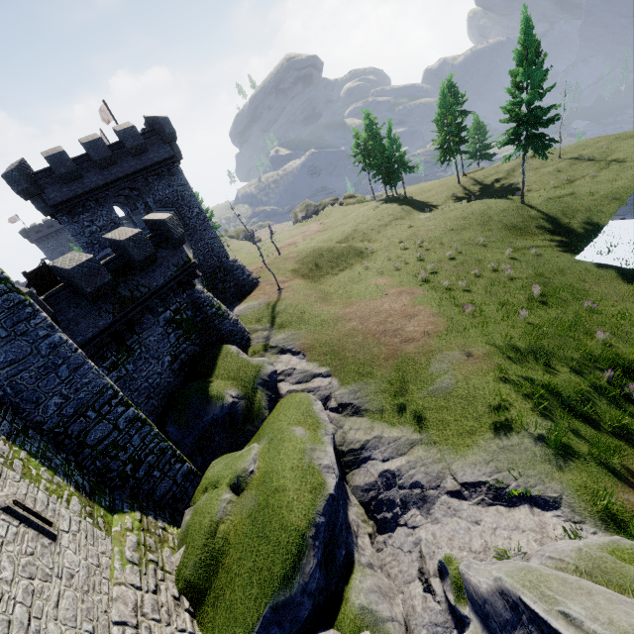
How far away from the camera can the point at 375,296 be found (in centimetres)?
2228

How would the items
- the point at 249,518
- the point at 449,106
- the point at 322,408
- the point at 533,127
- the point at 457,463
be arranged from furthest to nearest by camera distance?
1. the point at 449,106
2. the point at 533,127
3. the point at 322,408
4. the point at 457,463
5. the point at 249,518

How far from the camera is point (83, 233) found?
24172 millimetres

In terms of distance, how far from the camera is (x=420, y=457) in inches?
493

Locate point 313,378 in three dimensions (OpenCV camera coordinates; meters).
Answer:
(-0.20, 3.64, 18.62)

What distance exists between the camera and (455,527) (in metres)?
9.84

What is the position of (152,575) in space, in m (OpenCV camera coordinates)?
(-4.74, 7.42, 9.11)

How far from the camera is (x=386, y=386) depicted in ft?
53.3

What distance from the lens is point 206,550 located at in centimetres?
1016

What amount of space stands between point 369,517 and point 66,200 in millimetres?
27873

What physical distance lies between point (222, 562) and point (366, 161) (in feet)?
185

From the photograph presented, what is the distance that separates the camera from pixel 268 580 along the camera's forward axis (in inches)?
347

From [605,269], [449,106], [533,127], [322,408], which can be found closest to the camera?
[322,408]

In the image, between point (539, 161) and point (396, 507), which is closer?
point (396, 507)

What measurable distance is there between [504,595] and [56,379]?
42.0 ft

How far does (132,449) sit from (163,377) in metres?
7.34

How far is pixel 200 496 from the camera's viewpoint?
1301 cm

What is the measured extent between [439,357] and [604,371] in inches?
284

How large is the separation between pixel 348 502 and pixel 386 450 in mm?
2642

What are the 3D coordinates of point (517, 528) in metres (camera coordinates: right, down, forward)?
(5.64, 5.95, 8.91)

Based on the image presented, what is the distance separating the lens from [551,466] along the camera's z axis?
973cm

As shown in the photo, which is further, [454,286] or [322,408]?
[454,286]

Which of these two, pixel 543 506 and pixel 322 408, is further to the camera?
pixel 322 408
